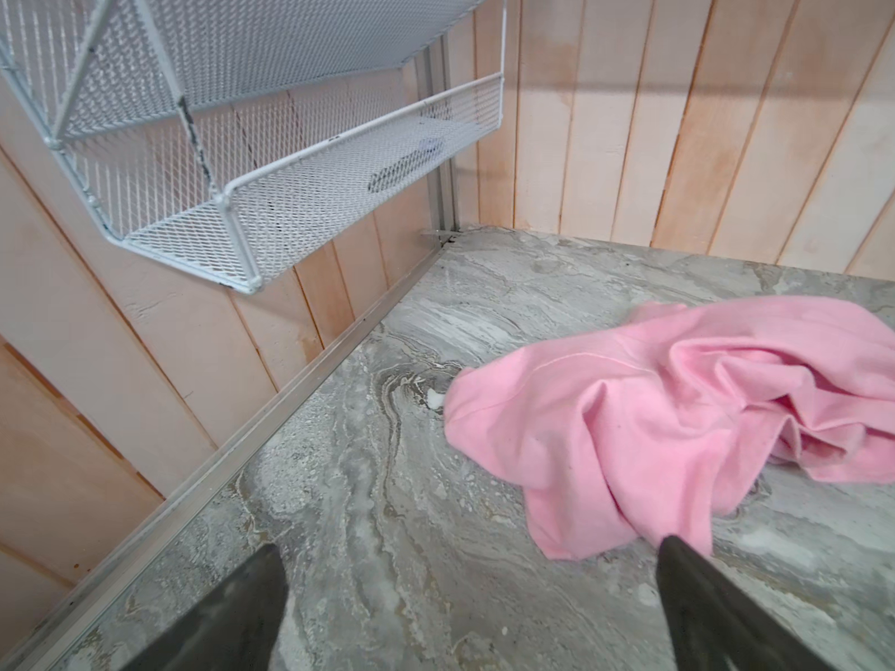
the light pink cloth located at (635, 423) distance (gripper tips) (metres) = 0.13
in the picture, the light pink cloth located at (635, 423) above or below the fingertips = above
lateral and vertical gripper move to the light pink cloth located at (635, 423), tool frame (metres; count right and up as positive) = [0.08, -0.03]
